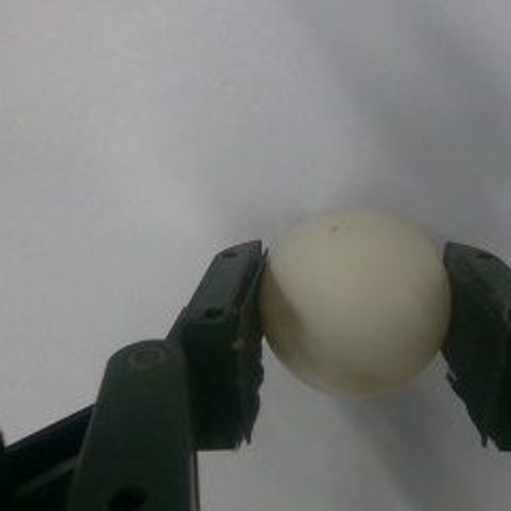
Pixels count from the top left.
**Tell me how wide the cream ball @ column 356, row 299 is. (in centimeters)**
About 3.2 cm

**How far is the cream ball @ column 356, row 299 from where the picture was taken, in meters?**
About 0.074 m

